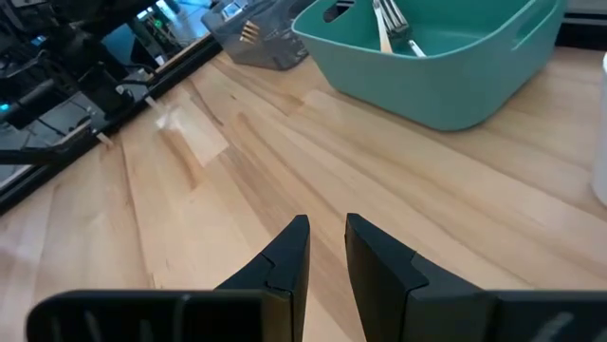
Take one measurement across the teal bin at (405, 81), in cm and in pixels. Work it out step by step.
Physical size ~ 18.4 cm
Edge pixels: (318, 65), (543, 65)
Size in pixels = 543 - 318 = 225 px
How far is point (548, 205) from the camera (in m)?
0.175
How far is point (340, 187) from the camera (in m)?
0.249
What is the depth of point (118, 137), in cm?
54.7
